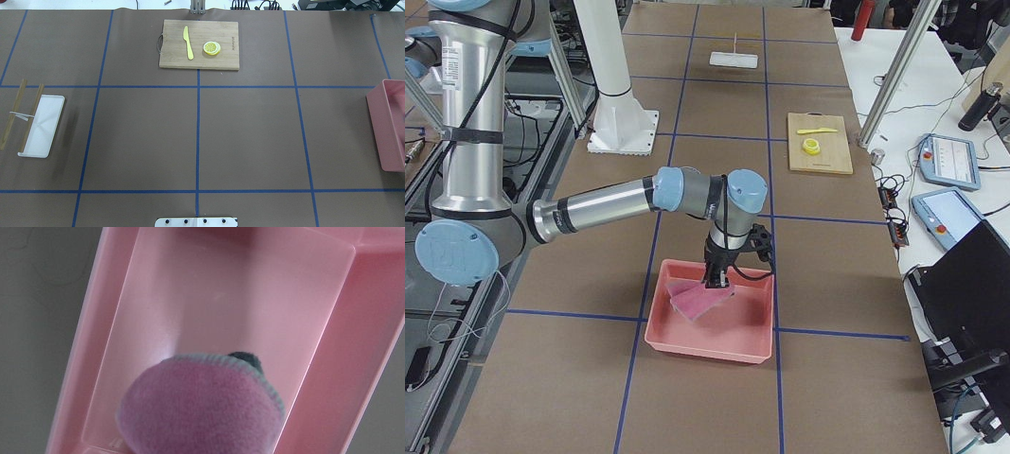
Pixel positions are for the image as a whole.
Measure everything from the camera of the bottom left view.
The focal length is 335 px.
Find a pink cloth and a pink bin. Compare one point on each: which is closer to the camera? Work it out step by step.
Pink cloth: at (201, 431), depth ≈ 16.9 cm
Pink bin: at (379, 335), depth ≈ 28.9 cm
Depths: 16.9 < 28.9
Closer: pink cloth
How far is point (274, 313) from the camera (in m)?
0.360
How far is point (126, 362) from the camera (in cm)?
36.1
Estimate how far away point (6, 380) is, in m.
0.360
